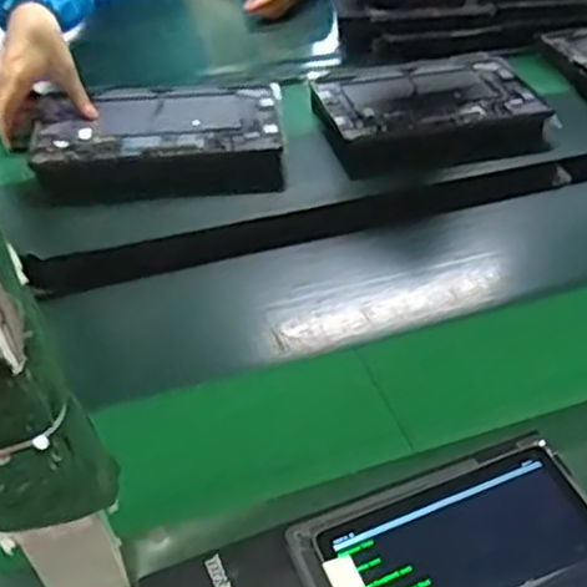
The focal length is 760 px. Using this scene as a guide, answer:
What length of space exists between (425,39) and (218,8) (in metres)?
0.412

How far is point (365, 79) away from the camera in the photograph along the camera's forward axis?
1018 millimetres

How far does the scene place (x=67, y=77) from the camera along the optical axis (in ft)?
3.126

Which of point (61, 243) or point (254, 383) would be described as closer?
point (254, 383)

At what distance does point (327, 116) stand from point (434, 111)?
12.6 cm

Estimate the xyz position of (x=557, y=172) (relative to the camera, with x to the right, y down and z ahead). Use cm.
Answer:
(29.4, -13.2, 84.9)

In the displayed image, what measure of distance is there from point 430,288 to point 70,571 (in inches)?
15.87

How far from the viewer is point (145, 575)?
18.47 inches

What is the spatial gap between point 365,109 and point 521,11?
0.330 meters

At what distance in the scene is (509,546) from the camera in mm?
428

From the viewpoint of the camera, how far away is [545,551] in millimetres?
422

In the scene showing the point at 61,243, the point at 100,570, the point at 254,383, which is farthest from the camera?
the point at 61,243

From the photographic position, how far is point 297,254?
3.534ft

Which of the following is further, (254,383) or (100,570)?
(254,383)

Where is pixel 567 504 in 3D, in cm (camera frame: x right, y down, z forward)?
(17.3, 13.2, 44.8)

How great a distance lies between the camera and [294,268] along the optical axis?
1072 mm

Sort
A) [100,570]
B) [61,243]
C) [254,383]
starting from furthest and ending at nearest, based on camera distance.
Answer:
[61,243], [254,383], [100,570]

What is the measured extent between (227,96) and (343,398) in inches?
20.19

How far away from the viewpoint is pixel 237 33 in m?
1.433

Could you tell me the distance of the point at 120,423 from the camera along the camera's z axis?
591 millimetres

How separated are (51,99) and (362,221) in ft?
1.246

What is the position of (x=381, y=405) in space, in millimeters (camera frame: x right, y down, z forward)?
(69, 87, 586)
